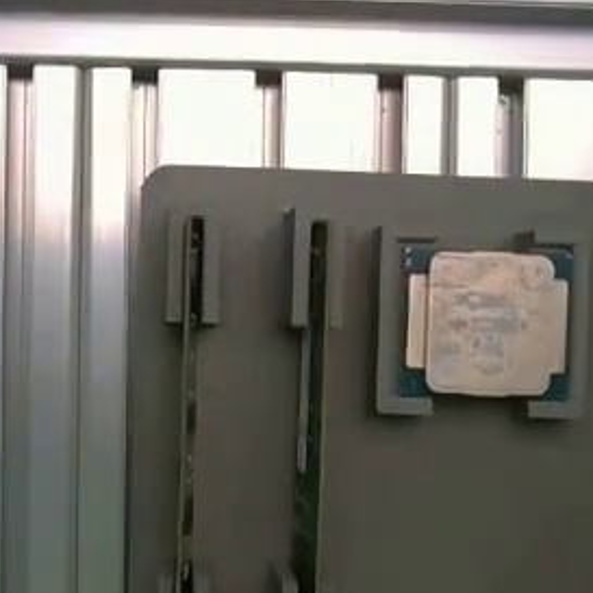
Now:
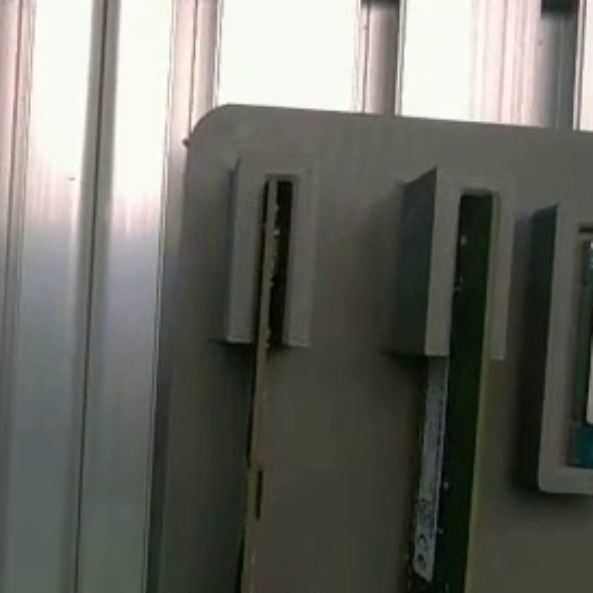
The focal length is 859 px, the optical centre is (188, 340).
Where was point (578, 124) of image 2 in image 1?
[406, 168]
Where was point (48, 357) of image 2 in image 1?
[53, 338]
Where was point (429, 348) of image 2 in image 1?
[294, 321]
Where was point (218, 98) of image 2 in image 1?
[160, 161]
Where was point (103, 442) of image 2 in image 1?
[92, 393]
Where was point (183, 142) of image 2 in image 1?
[139, 192]
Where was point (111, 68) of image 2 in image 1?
[88, 143]
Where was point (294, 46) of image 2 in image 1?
[210, 124]
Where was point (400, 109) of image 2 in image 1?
[284, 162]
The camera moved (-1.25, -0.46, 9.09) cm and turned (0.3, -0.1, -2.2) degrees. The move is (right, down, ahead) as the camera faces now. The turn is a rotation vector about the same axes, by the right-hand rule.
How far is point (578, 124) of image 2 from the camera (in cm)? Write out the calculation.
Same point in image 1: (406, 168)
Lens distortion: small
Without the rotation = (406, 168) rotated by (-0.3, 0.1, 2.2) degrees = (414, 181)
Shift in x = 414 − 578 = -164 px
Pixels from centre = 414 − 188 = 226 px
Depth = (focal length × move right − pixels from centre × move ahead) ÷ shift = (859 × (-1.25) − 226 × 9.09) ÷ (-164) = (-1073.75 − 2054.34) ÷ (-164) = -3128.09 ÷ (-164) = 19.1 cm
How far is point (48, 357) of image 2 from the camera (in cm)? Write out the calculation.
Same point in image 1: (53, 338)
Lens distortion: small
Without the rotation = (53, 338) rotated by (-0.3, 0.1, 2.2) degrees = (55, 337)
Shift in y = 337 − 357 = -20 px
Pixels from centre = 337 − 340 = -3 px
Depth = (focal length × move down − pixels from centre × move ahead) ÷ shift = (859 × (-0.46) − (-3) × 9.09) ÷ (-20) = (-395.14 − (-27.27)) ÷ (-20) = -367.87 ÷ (-20) = 18.4 cm
